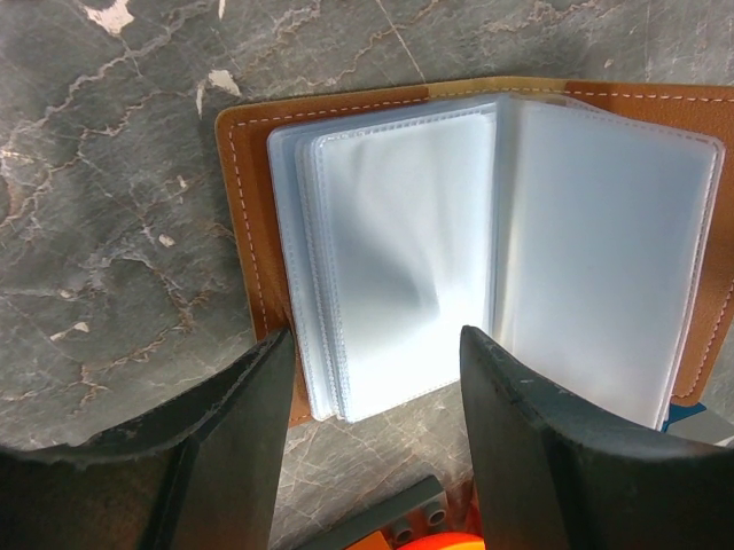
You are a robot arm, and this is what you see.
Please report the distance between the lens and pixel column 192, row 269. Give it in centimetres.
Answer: 13.4 centimetres.
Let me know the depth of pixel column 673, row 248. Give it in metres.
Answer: 0.116 metres.
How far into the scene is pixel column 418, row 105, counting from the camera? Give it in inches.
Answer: 5.3 inches.
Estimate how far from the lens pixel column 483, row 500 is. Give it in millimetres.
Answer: 113 millimetres.
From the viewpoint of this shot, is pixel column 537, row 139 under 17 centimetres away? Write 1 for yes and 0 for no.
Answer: 1
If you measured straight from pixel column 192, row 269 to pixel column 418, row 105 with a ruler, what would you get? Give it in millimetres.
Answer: 76 millimetres.
